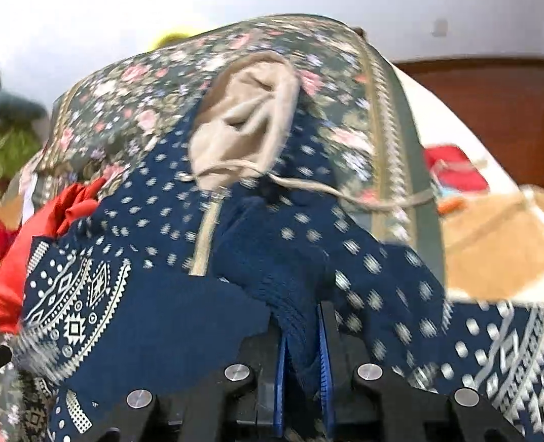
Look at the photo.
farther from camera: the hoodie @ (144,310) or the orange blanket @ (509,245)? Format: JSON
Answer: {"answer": "hoodie"}
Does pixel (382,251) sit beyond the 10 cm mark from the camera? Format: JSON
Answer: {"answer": true}
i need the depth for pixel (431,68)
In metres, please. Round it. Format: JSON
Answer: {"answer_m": 1.33}
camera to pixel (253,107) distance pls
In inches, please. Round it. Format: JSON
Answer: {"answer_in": 15}
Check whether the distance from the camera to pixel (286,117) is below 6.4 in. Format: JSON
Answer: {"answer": false}
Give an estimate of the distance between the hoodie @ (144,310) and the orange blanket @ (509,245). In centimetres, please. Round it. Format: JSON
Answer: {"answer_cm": 33}
